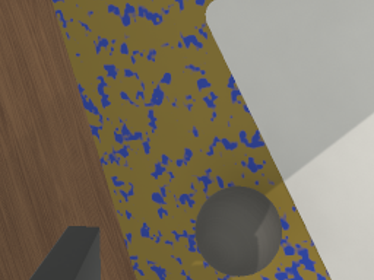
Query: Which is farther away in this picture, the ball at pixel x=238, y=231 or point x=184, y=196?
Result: Point x=184, y=196
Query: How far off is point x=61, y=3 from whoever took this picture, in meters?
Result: ~0.344 m
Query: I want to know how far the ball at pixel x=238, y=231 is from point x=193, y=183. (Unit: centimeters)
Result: ~7.3 cm
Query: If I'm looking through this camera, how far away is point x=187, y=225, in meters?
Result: ~0.348 m
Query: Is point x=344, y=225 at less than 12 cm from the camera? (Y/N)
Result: N
